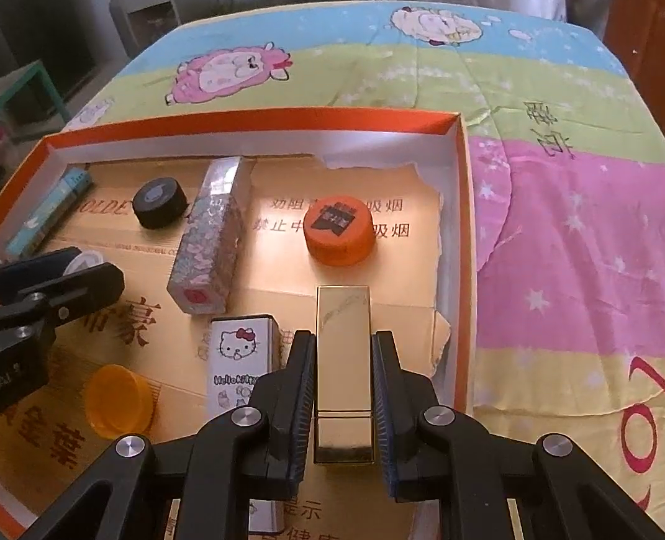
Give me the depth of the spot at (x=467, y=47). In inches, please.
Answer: About 10.7in.
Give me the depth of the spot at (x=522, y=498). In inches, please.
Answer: About 2.5in.
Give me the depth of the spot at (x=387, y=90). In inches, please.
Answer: About 9.4in.
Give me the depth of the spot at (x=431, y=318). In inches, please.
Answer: About 5.5in.
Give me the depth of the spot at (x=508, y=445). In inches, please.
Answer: About 2.8in.
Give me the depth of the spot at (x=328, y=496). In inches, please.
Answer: About 4.4in.
